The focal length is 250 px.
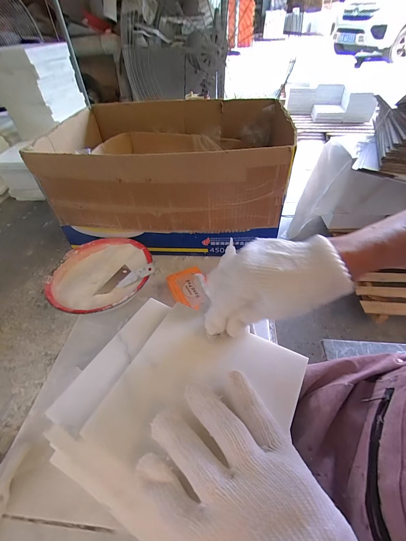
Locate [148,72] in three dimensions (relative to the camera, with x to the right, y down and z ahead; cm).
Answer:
(-21.8, -79.5, 101.2)

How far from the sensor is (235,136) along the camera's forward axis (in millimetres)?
574

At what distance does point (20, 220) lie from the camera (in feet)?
2.115

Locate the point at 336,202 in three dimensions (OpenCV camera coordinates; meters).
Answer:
(0.728, -0.374, 1.378)

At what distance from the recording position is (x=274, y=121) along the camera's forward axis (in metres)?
0.543

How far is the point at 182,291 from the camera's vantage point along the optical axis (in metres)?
0.398

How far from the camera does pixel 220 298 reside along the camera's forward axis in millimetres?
237

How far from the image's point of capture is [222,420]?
185mm

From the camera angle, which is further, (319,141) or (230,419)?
(319,141)

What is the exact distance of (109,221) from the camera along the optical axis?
1.480ft

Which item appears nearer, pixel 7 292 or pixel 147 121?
pixel 7 292

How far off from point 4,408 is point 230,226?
0.412 meters

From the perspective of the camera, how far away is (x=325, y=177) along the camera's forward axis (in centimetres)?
147.2

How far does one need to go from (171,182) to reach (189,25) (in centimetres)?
182.3

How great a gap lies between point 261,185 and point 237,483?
35.3cm

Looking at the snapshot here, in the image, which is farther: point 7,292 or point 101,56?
point 101,56

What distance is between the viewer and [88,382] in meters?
0.248

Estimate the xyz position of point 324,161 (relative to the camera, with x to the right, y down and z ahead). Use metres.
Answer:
(0.691, -0.619, 1.431)

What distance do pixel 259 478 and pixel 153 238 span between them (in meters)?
0.389

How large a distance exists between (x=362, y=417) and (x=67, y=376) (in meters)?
0.394

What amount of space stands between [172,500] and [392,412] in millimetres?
262

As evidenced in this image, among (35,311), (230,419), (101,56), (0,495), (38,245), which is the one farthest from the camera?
(101,56)

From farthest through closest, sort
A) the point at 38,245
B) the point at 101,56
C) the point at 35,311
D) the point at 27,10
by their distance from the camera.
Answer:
1. the point at 101,56
2. the point at 27,10
3. the point at 38,245
4. the point at 35,311
